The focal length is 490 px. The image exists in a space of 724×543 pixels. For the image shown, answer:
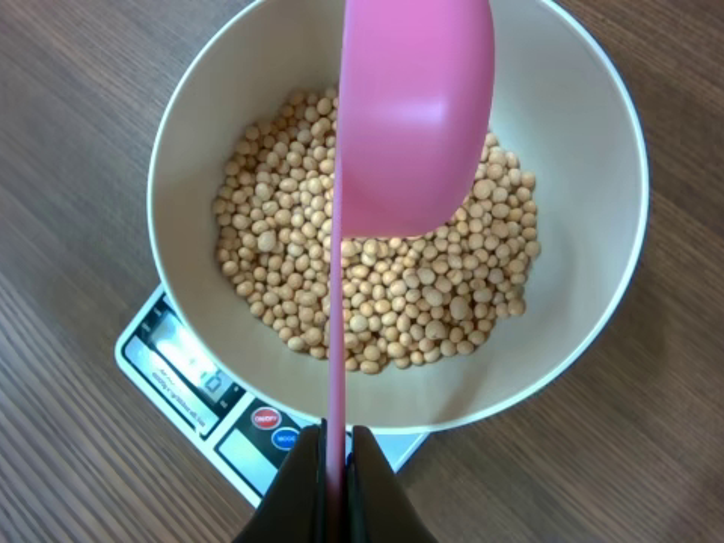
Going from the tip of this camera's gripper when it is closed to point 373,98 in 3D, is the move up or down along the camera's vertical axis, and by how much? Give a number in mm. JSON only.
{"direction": "up", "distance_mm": 73}

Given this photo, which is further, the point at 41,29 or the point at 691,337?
the point at 41,29

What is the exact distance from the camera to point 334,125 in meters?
0.217

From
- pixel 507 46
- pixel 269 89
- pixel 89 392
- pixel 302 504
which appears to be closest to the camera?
pixel 302 504

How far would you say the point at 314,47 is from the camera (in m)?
0.204

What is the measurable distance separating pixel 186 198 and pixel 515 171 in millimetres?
139

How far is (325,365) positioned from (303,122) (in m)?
0.109

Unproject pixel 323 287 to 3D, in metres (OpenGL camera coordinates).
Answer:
(-0.017, -0.007, -0.207)

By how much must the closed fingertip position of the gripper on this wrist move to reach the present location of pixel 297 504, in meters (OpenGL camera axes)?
(-0.003, 0.004, 0.031)

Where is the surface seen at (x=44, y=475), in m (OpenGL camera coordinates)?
(-0.178, -0.115, -0.263)

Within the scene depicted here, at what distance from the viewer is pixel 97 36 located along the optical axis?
0.305 meters

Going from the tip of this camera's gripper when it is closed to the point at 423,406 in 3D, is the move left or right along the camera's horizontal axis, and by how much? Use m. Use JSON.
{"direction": "right", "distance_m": 0.026}

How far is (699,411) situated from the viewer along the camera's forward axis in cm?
23.9

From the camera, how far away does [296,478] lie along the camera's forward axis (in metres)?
0.070

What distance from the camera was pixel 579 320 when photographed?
0.530 feet

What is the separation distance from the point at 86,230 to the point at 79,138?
6.1cm

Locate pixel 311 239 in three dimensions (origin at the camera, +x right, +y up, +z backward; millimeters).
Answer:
(-22, 14, -210)

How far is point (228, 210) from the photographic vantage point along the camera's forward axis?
0.208m

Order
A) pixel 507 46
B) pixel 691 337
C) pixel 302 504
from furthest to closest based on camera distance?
pixel 691 337 > pixel 507 46 > pixel 302 504

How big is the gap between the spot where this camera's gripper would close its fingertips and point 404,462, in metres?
0.146

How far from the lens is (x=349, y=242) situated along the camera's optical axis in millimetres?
208

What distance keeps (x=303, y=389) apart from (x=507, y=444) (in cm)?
12.4

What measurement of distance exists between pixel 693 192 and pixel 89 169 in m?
0.338

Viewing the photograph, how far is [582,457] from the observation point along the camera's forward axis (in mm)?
241

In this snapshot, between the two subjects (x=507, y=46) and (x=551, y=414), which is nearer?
(x=507, y=46)

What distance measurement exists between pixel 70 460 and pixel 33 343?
0.071 m

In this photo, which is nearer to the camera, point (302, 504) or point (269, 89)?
point (302, 504)
